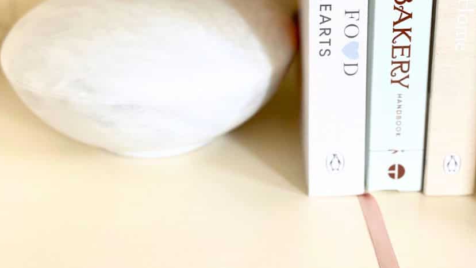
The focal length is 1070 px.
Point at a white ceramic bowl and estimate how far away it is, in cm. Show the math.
Position in the image: (149, 60)
Edge pixels: (4, 69), (292, 50)
Apparent size = √((292 - 4)² + (69 - 50)²) = 289 px
Real size ≈ 16.3 cm
Depth = focal length × real size / apparent size = 1070 × 16.3 / 289 = 60.3 cm
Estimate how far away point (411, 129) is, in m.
0.592
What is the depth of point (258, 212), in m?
0.584
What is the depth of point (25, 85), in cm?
59.2
